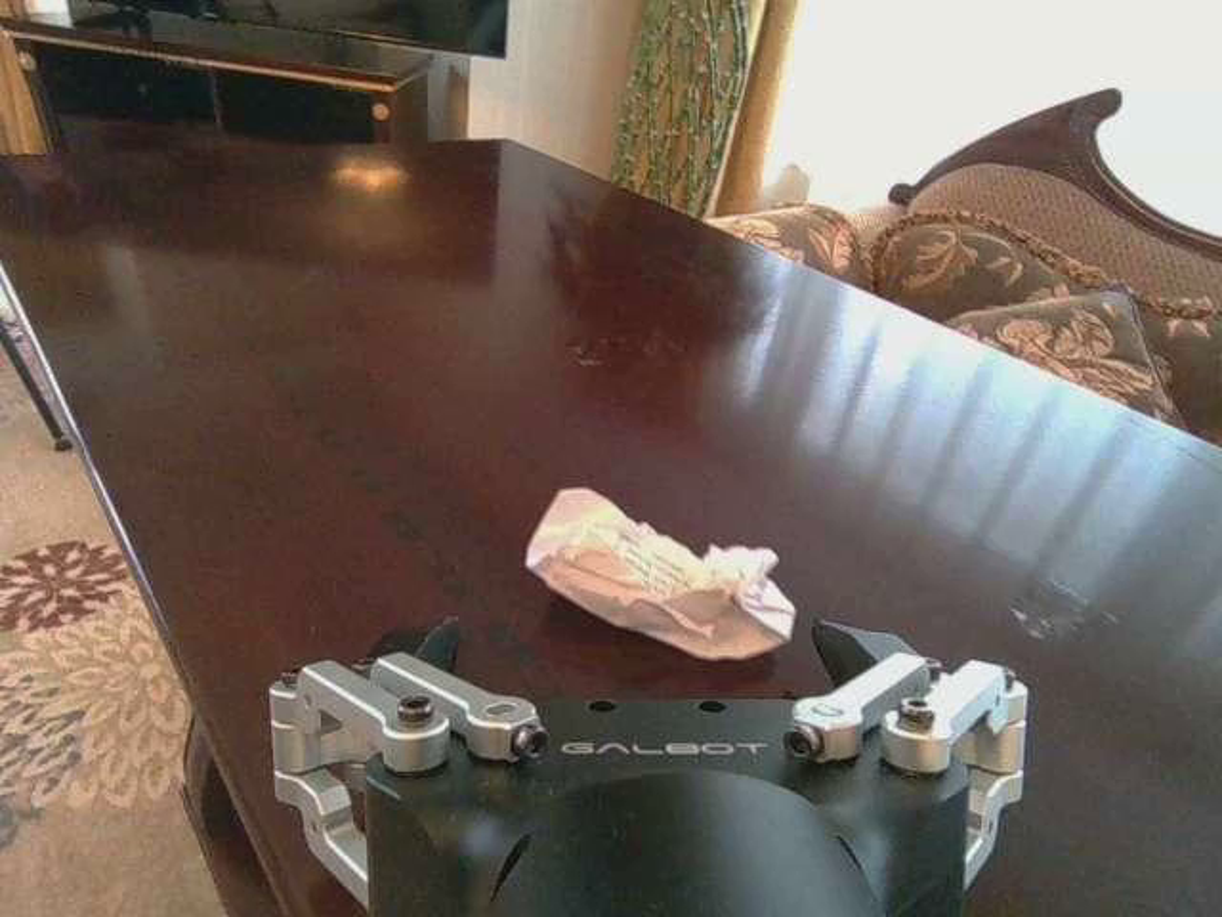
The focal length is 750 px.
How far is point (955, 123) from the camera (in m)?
2.067
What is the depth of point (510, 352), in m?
0.378
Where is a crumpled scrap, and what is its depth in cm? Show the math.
Position in the image: (657, 574)
Opposite edges: (530, 536), (793, 623)
Apparent size = √((793 - 530)² + (623 - 536)²) = 277 px
Physical size ≈ 8.2 cm
Distance from the camera = focal length · physical size / apparent size = 750 · 8.2 / 277 = 22.2 cm
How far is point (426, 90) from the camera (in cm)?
238.3
